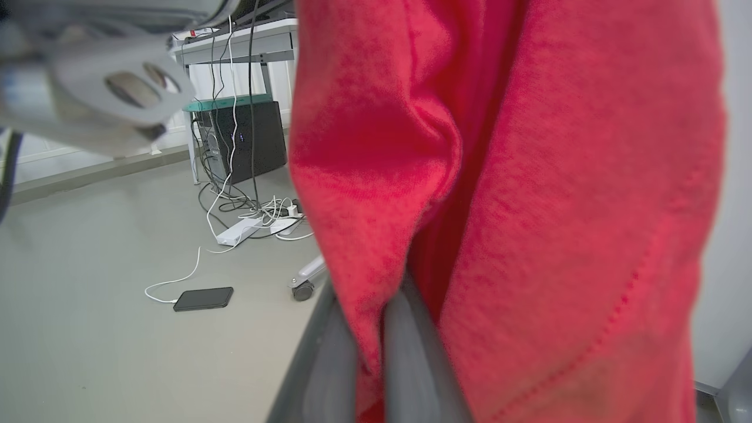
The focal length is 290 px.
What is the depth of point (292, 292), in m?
0.884
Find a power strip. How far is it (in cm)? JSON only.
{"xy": [241, 231], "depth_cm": 124.1}
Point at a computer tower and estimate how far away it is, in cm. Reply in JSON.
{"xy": [246, 141], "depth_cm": 184.1}
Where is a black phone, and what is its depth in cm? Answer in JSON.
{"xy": [202, 298], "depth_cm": 91.0}
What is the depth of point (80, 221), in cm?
148.1
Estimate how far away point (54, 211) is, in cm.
163.6
